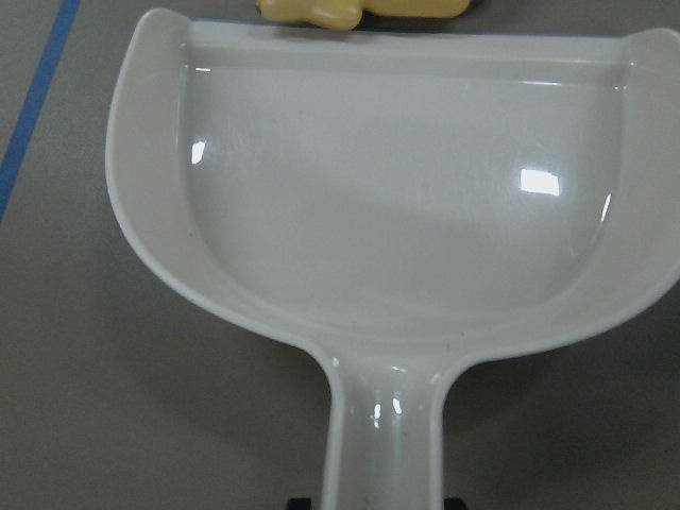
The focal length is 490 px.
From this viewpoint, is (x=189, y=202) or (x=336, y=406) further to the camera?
(x=189, y=202)

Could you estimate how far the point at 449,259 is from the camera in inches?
8.06

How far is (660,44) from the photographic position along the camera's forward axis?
0.216 m

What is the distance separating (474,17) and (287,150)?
114mm

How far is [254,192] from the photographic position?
8.56 inches

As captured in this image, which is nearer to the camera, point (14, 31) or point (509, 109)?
point (509, 109)

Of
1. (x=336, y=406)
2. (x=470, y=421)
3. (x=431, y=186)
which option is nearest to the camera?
(x=336, y=406)

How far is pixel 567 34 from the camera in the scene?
237 mm

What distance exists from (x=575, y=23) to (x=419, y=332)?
17.2 cm

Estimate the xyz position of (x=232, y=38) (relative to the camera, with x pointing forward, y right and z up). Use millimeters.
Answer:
(231, -51, 102)

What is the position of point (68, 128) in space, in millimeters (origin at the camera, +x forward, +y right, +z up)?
(236, -130, 62)

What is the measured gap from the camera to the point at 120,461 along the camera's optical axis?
195 mm

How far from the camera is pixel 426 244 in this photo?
207 millimetres

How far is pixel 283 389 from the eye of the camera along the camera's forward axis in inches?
7.87

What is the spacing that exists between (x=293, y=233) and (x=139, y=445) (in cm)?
10.5

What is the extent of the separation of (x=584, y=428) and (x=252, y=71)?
21.0 centimetres

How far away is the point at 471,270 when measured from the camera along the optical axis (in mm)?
203

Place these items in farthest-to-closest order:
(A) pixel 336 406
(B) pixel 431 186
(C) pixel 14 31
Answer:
1. (C) pixel 14 31
2. (B) pixel 431 186
3. (A) pixel 336 406

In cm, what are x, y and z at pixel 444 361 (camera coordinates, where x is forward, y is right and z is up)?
(16.0, 3.4, -3.4)

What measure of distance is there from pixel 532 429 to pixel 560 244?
0.075m

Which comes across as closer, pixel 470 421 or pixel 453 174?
pixel 470 421

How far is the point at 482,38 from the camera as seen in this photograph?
0.231 meters

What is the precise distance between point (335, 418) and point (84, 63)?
214mm
